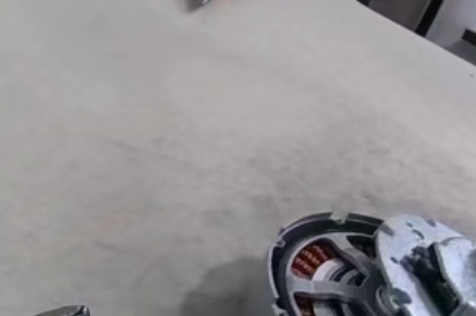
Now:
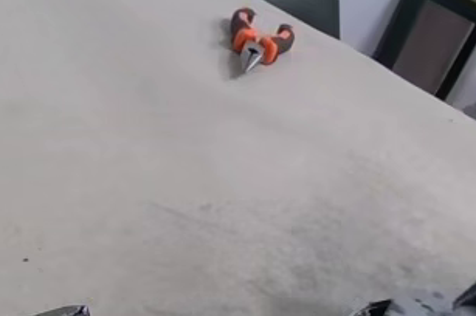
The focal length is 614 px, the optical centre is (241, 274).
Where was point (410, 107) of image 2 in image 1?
[378, 38]
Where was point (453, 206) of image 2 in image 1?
[421, 135]
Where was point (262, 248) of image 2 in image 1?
[219, 179]
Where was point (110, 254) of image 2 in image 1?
[56, 189]
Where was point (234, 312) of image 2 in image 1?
[188, 243]
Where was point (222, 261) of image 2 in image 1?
[176, 192]
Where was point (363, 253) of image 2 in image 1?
[326, 182]
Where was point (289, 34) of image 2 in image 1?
out of view
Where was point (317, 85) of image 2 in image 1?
[280, 17]
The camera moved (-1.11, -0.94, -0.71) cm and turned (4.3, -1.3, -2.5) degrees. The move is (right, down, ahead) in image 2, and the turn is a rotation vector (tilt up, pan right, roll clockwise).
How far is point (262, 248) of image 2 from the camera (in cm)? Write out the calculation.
Match in image 1: (219, 179)
Lens distortion: small
Corrected for the turn = (219, 179) rotated by (-4.3, 1.3, 2.5) degrees = (236, 225)
Parallax in x = 236 - 262 = -26 px
Pixels from centre = 236 - 241 = -5 px
Depth = (focal length · move right - pixels from centre · move ahead) / parallax = (614 · (-1.11) - (-5) · (-0.71)) / (-26) = (-681.54 - 3.55) / (-26) = -685.09 / (-26) = 26.3 cm
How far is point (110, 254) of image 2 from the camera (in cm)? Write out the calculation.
Match in image 1: (56, 189)
Lens distortion: small
Corrected for the turn = (56, 189) rotated by (-4.3, 1.3, 2.5) degrees = (75, 228)
Parallax in x = 75 - 110 = -35 px
Pixels from centre = 75 - 241 = -166 px
Depth = (focal length · move right - pixels from centre · move ahead) / parallax = (614 · (-1.11) - (-166) · (-0.71)) / (-35) = (-681.54 - 117.86) / (-35) = -799.4 / (-35) = 22.8 cm
